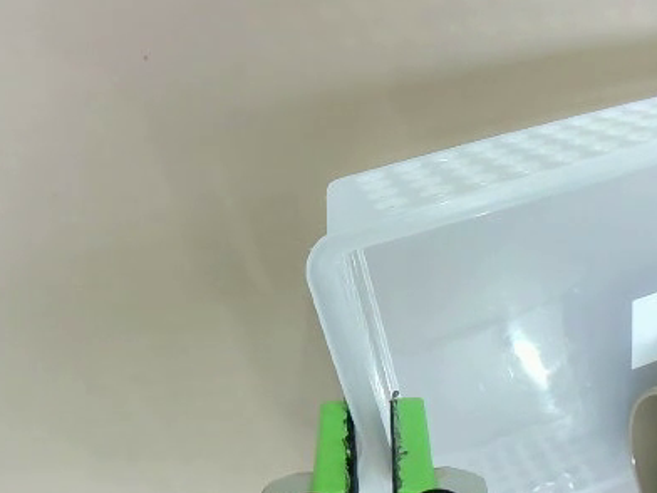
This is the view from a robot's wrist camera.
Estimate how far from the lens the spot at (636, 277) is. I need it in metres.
Its depth is about 0.224 m.
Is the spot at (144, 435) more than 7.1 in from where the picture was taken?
Yes.
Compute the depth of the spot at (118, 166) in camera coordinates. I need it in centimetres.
Estimated at 23.0 cm.
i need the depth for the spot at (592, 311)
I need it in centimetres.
Estimated at 22.8 cm.
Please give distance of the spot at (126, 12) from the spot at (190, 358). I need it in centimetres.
My estimate is 14.7 cm.
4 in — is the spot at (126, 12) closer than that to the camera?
No.
